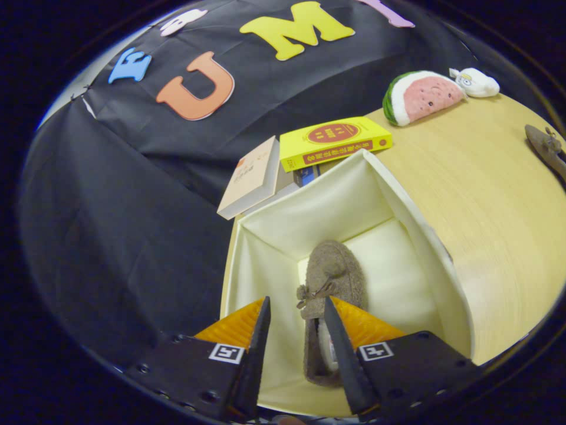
[request] Compute the depth of pixel (150, 245) in camera coordinates.
[reply] 666 mm
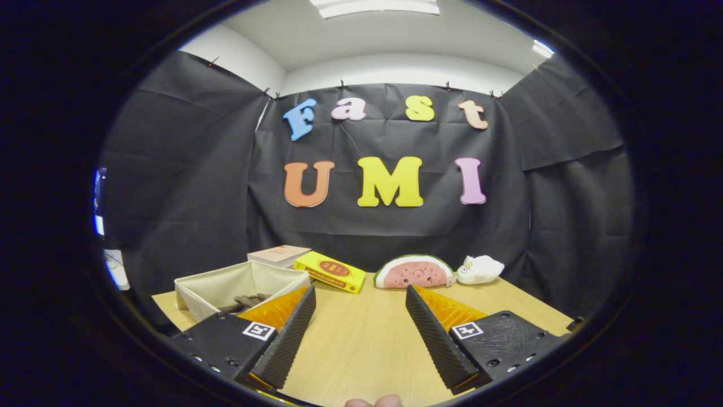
[request] Compute the depth of the open cream fabric storage box at (226, 282) in camera coordinates.
[reply] 316 mm
